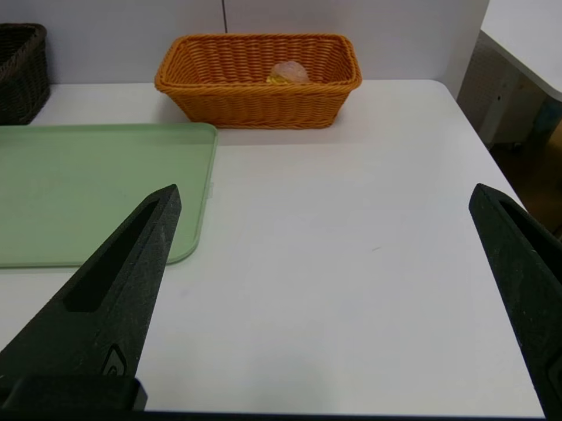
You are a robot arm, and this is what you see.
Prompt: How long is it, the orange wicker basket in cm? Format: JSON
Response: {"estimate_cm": 29}

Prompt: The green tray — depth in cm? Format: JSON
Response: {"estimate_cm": 48}

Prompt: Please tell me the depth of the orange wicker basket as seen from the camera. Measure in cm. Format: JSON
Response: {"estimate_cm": 67}

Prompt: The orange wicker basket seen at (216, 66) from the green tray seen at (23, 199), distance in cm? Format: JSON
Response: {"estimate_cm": 37}

